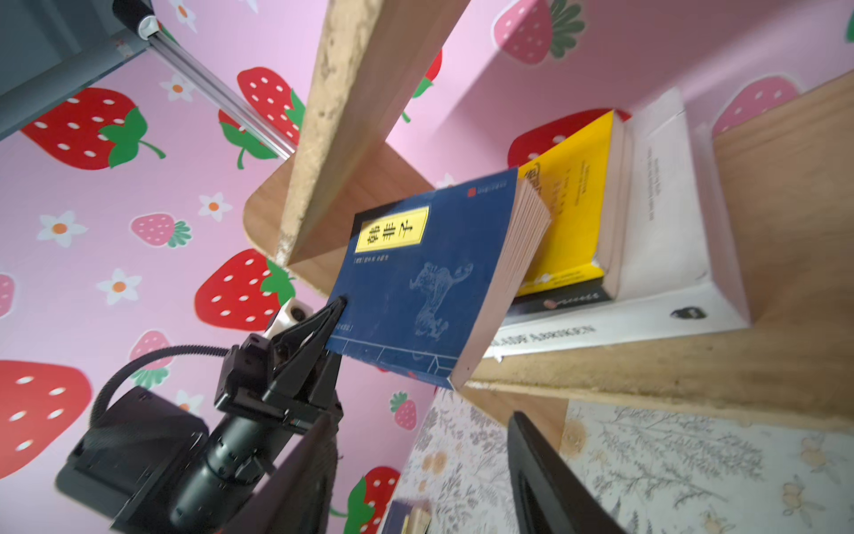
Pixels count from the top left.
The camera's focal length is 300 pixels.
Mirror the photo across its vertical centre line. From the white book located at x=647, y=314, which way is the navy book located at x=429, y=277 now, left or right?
right
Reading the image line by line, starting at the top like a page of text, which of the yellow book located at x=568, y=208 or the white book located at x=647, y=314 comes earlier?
the yellow book
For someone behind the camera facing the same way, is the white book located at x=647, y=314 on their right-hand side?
yes
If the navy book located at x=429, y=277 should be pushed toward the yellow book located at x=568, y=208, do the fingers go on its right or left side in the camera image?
left
